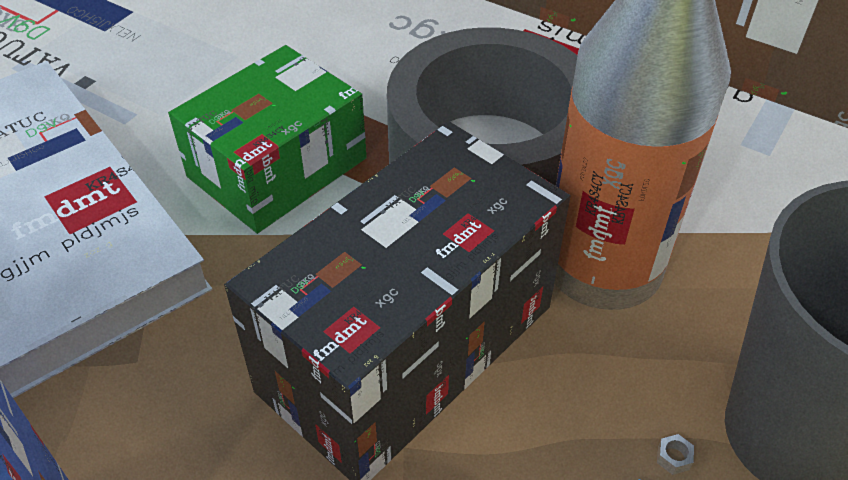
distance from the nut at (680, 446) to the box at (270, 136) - 22.7 centimeters.
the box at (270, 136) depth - 40.8 centimeters.
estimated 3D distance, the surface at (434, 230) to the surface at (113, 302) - 14.7 centimeters.
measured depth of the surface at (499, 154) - 35.4 centimeters.
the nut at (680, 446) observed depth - 34.7 centimeters.
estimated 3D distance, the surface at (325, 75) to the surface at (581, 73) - 16.0 centimeters.
